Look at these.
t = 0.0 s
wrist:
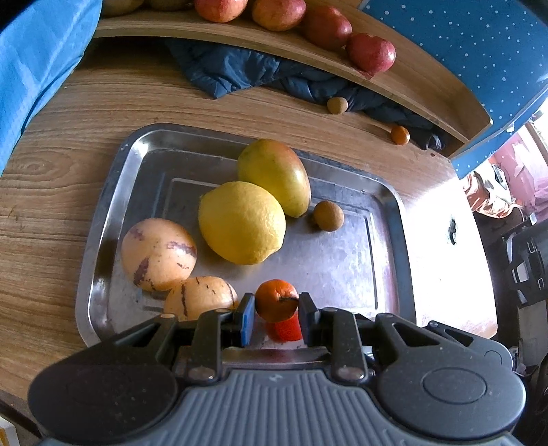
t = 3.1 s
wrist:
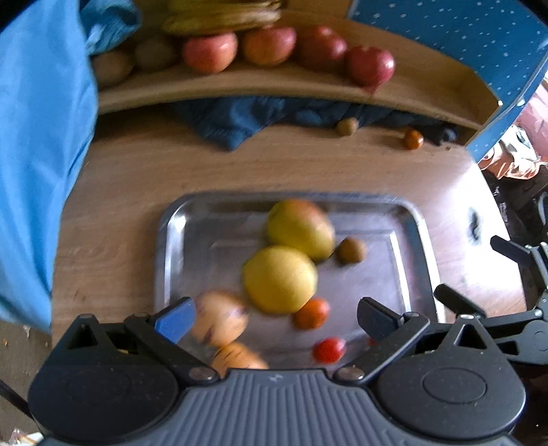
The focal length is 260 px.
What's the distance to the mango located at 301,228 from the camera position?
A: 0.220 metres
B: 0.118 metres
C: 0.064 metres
A
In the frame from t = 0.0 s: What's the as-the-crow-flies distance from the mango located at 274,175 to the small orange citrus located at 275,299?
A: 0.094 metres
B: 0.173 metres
A
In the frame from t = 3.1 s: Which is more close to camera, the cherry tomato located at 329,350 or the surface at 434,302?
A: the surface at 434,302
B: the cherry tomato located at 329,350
B
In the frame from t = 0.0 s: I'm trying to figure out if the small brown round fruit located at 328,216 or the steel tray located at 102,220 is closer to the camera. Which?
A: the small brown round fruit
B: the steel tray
B
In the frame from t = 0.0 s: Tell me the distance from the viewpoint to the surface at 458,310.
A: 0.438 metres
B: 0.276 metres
B
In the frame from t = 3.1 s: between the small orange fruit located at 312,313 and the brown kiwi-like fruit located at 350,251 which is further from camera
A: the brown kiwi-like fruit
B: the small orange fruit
A
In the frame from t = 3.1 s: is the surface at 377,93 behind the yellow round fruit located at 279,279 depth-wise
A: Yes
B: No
A
